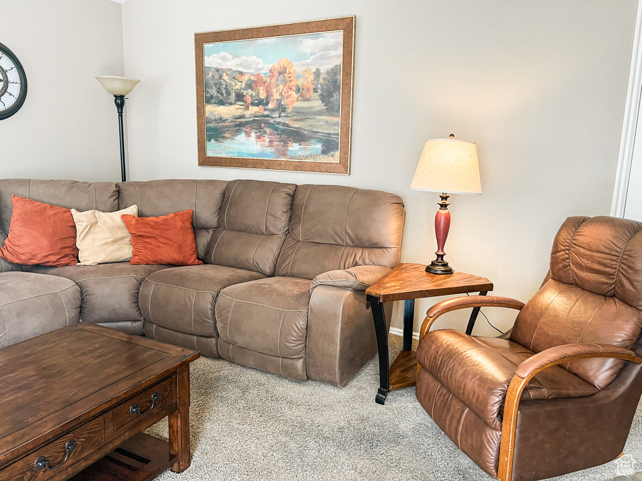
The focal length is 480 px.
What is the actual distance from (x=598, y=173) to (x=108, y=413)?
2.68 m

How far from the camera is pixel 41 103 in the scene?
3699mm

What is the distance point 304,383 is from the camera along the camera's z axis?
258cm

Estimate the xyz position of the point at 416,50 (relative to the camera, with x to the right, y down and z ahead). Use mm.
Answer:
(614, -1222, 3080)

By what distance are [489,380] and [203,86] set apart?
321cm

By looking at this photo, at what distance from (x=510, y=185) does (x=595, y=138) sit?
1.67 feet

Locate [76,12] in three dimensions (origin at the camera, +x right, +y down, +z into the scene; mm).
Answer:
(-1978, -1847, 3875)

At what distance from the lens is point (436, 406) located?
2.07m

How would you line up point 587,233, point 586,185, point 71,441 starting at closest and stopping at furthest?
point 71,441 → point 587,233 → point 586,185

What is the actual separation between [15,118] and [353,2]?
2591 mm

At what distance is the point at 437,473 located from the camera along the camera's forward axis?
189 cm

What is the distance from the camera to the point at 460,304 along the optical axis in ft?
7.48

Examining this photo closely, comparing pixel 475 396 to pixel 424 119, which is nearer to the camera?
pixel 475 396

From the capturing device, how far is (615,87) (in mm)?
2578

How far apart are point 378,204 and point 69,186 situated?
2212mm

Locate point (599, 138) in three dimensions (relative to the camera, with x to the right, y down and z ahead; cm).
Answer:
(154, -57, 265)

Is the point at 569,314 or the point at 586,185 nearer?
the point at 569,314

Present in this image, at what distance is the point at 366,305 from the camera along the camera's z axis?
2.62 m

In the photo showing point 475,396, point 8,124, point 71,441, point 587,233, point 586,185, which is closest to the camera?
point 71,441

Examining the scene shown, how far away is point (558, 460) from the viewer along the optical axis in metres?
1.79

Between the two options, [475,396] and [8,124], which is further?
[8,124]

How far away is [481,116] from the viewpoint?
2953 millimetres

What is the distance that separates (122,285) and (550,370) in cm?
239
